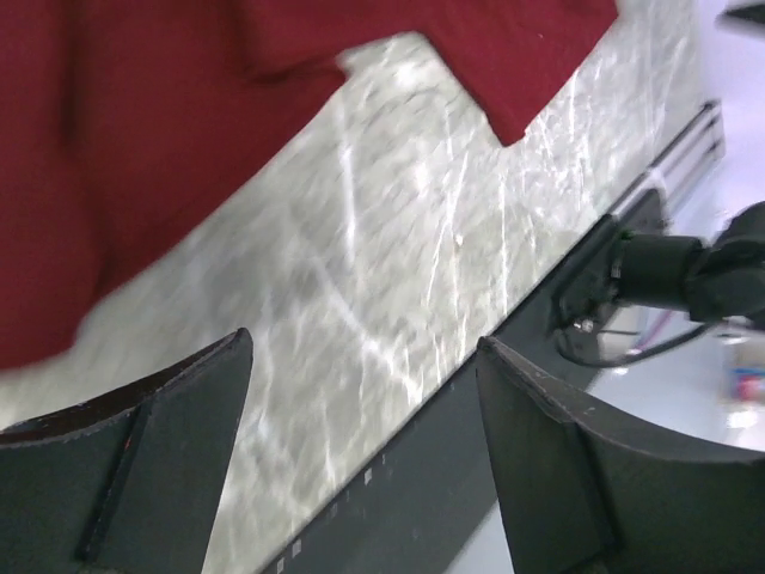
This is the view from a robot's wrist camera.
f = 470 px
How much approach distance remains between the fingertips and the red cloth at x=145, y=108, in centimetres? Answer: 8 cm
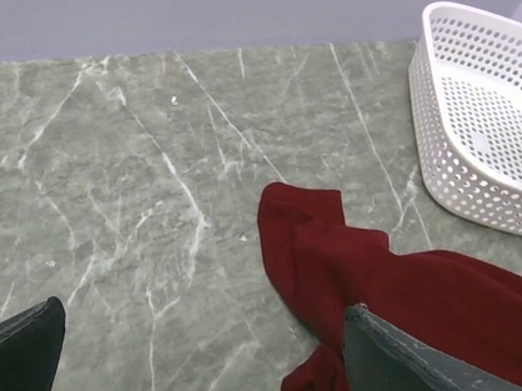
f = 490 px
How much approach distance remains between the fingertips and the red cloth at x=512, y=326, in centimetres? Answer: 11 cm
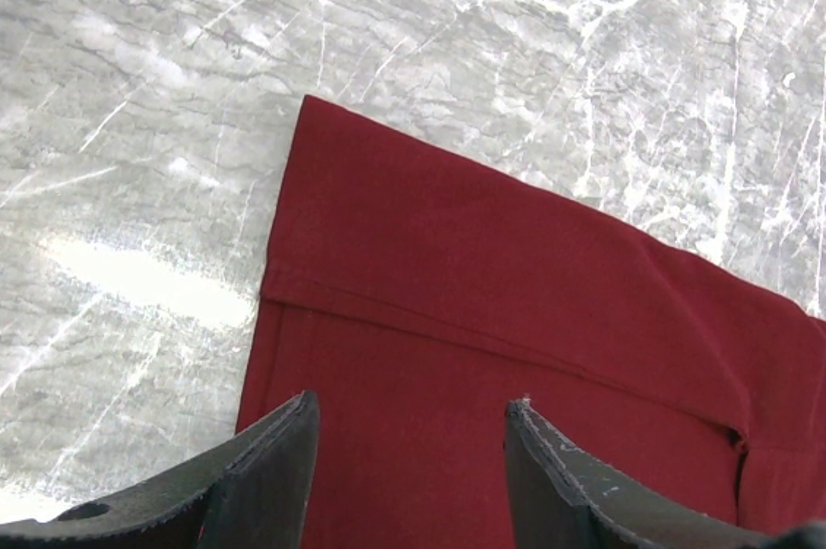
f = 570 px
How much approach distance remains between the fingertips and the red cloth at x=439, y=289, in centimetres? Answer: 14 cm
